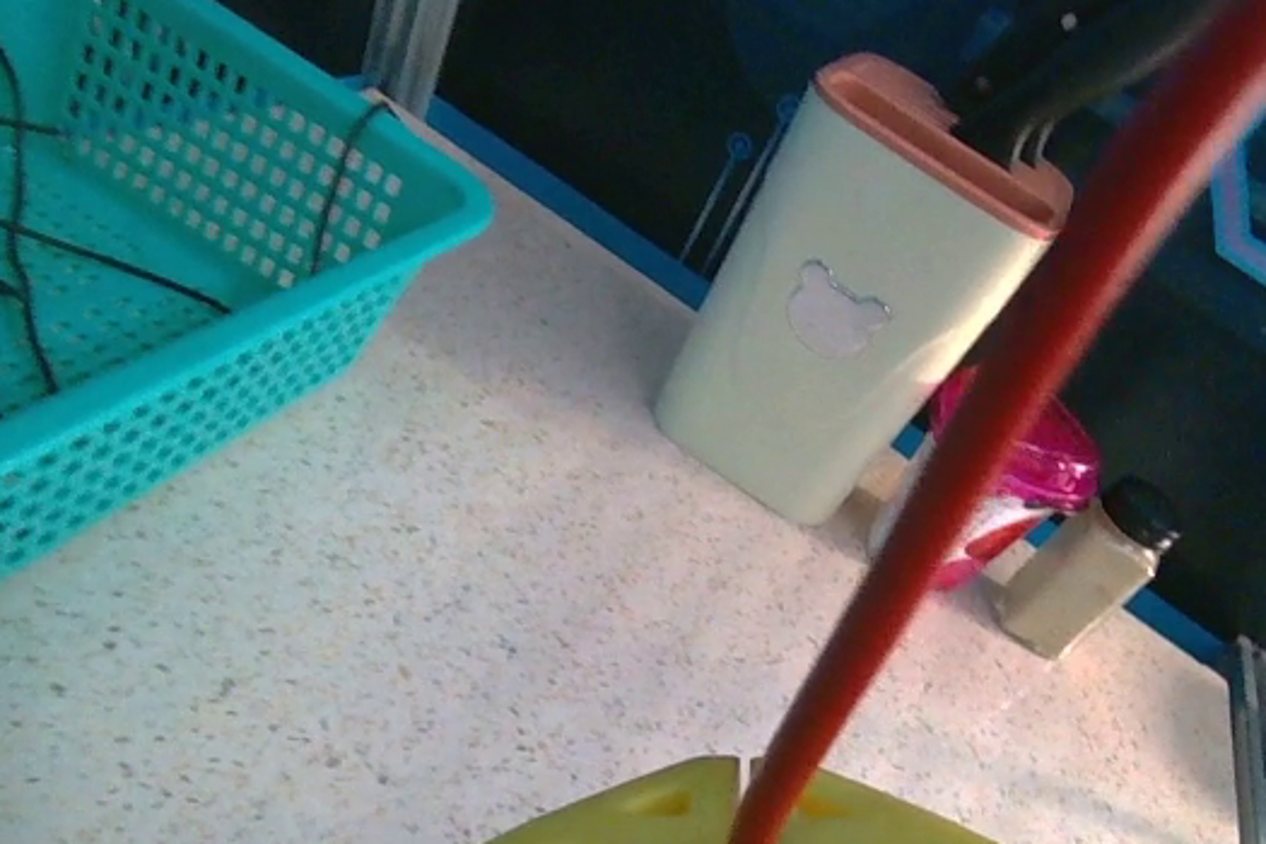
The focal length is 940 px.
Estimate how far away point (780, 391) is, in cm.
47.8
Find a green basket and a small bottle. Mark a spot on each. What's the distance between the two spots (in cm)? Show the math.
Green basket: at (186, 155), depth ≈ 43.0 cm
Small bottle: at (1103, 553), depth ≈ 48.8 cm
Difference in the image plane ≈ 48.4 cm
Depth difference = 48.8 − 43.0 = 5.8 cm
Total distance = √(difference in the image plane² + depth difference²) = √(48.4² + 5.8²) = 48.7 cm
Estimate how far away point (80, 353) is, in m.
0.377
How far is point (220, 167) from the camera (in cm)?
42.8
